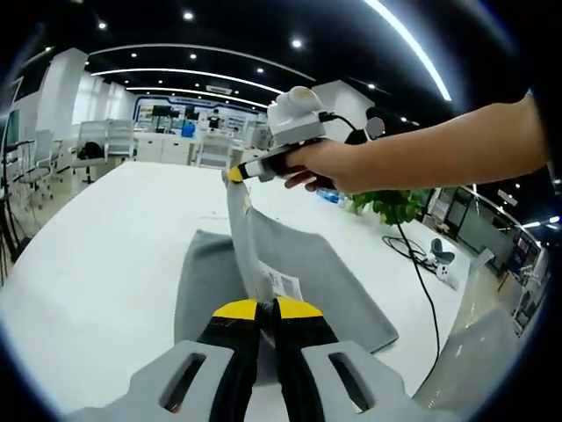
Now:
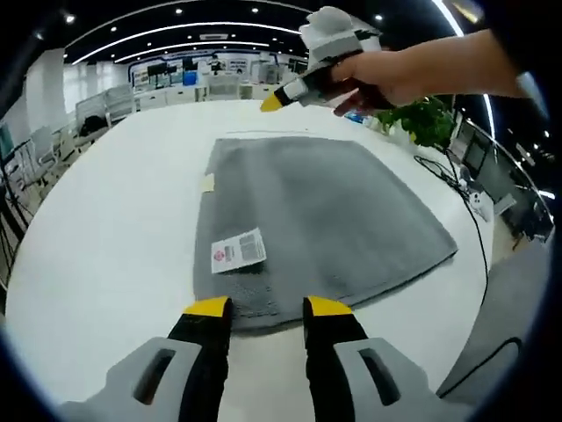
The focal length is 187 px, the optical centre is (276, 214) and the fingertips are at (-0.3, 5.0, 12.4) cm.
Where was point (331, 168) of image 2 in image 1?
[291, 265]
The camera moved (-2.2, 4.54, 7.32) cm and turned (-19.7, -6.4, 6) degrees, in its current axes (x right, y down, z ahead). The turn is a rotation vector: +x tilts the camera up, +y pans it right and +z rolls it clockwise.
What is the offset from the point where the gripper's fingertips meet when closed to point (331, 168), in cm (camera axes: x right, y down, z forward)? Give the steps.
Match in image 1: (291, 265)
Lens distortion: too large to triangulate
Depth ≈ 32.8 cm
Right of the camera ≈ 10.2 cm
Down from the camera ≈ -8.4 cm
From the fingertips = (right, down, depth) − fingertips = (10.2, -8.4, 32.8) − (-0.3, 5.0, 12.4) = (10.5, -13.4, 20.4) cm
Would the fingertips close on that exact spot? no
